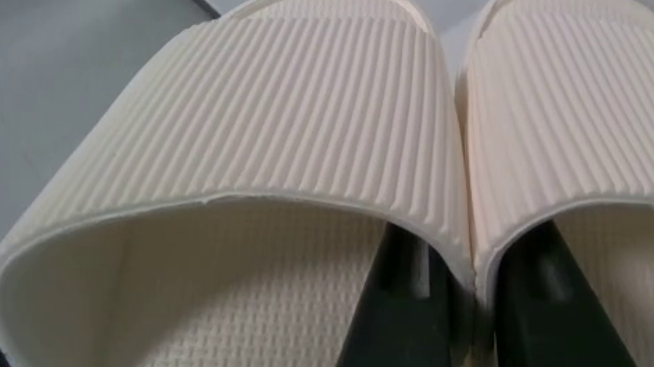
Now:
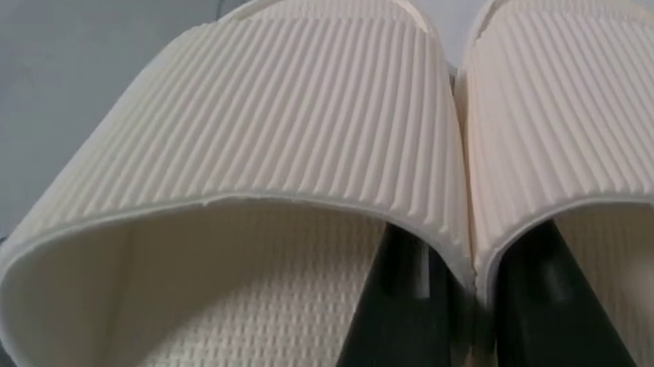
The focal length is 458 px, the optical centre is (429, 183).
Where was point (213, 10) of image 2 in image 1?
hidden
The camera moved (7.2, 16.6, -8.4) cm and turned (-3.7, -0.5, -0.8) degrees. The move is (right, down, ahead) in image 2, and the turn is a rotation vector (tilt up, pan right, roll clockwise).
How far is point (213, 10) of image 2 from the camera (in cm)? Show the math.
In image 1: hidden, so can't triangulate
Depth: about 157.3 cm
